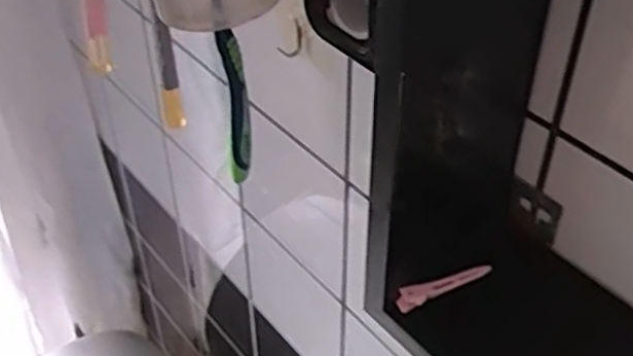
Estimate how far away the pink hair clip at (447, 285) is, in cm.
37.6
